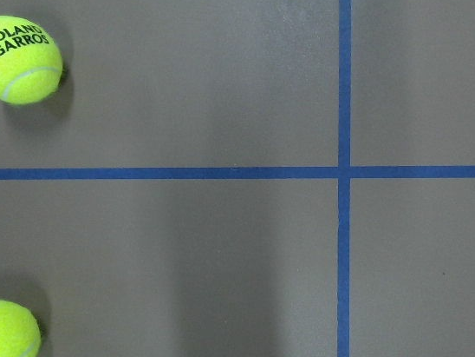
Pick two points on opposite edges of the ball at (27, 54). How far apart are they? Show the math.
Physical size ≈ 6.4 cm
Endpoints: (27, 20), (27, 103)
Size in pixels = 103 − 20 = 83 px
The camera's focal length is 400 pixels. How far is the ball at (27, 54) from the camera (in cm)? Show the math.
Depth = focal length × physical size ÷ size in pixels = 400 × 6.4 ÷ 83 = 30.8 cm
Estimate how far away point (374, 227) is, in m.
0.336
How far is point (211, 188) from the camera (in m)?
0.349
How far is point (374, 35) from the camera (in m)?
0.335
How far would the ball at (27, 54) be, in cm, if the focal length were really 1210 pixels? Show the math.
Depth = focal length × physical size ÷ size in pixels = 1210 × 6.4 ÷ 83 = 93.3 cm
